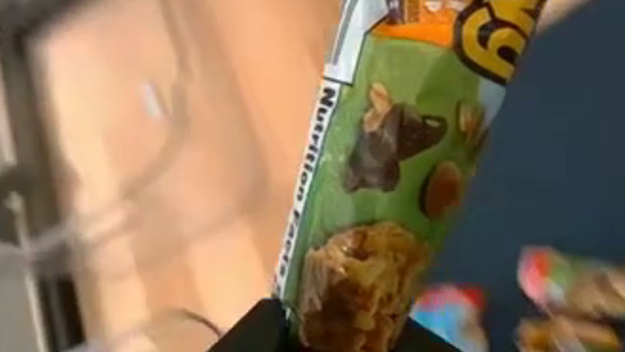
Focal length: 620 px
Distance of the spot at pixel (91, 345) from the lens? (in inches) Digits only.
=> 15.4
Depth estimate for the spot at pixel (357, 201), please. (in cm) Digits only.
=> 8.3
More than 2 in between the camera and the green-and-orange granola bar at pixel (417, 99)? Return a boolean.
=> True
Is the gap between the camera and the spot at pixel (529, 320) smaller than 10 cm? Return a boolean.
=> False
